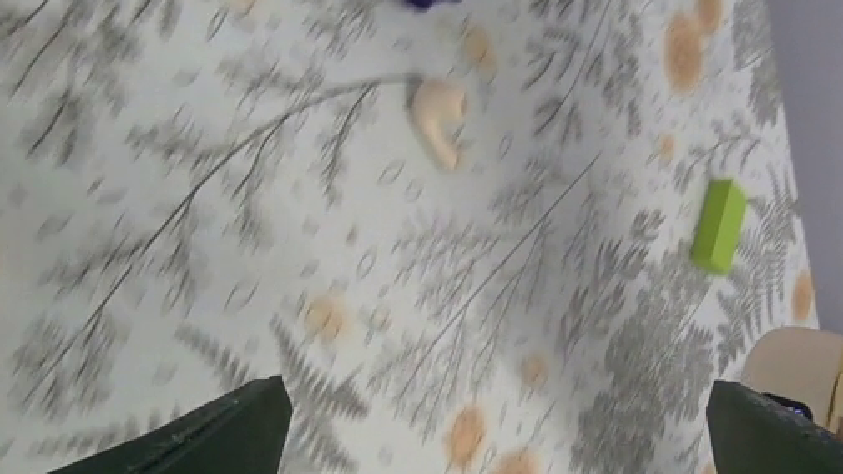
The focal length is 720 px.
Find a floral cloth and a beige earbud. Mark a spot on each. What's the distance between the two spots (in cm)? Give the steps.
Floral cloth: pixel (134, 214), depth ≈ 18.1 cm
Beige earbud: pixel (439, 100), depth ≈ 24.8 cm
Difference in the image plane ≈ 8.6 cm
Depth difference = 24.8 − 18.1 = 6.7 cm
Total distance = √(difference in the image plane² + depth difference²) = √(8.6² + 6.7²) = 10.9 cm
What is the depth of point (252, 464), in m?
0.13
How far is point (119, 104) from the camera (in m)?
0.18
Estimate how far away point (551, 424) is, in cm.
31.9
